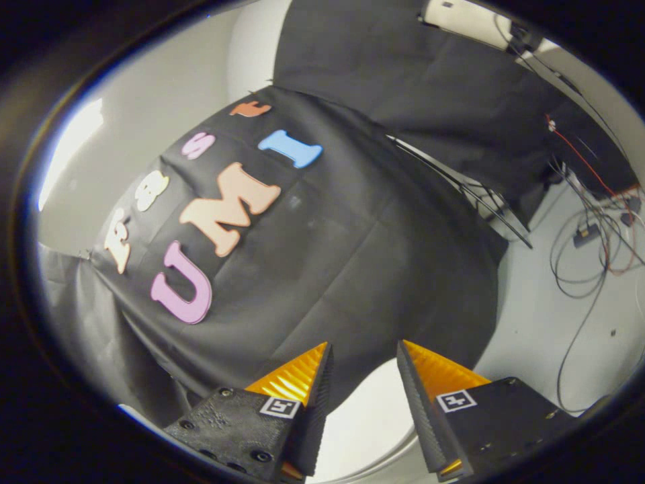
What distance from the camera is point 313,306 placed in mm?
636

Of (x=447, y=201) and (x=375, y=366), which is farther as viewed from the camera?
(x=447, y=201)

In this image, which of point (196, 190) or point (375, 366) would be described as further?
point (196, 190)

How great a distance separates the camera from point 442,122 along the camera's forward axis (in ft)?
2.560

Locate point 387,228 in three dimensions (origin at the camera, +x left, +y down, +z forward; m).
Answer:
(-0.206, -0.051, 0.669)

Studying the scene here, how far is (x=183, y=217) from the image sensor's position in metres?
0.836

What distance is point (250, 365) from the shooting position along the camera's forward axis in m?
0.608

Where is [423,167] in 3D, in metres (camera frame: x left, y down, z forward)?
(-0.411, -0.367, 0.791)

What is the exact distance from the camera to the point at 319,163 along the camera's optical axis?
801 millimetres

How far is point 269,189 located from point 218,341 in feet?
2.246

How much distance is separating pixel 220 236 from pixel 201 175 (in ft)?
1.407

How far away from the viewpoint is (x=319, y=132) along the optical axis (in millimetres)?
851

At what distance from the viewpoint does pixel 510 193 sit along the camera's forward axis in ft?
2.651

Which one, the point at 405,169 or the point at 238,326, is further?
the point at 405,169

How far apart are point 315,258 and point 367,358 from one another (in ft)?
1.295

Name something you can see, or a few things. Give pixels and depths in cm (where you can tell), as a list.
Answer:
- white wall [153, 107]
- pale floor [549, 323]
- toilet lid [367, 417]
- thin black stand leg [468, 195]
- black cloth wall [348, 269]: 65.3 cm

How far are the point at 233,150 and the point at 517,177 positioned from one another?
1.471m

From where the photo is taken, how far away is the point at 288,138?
870mm
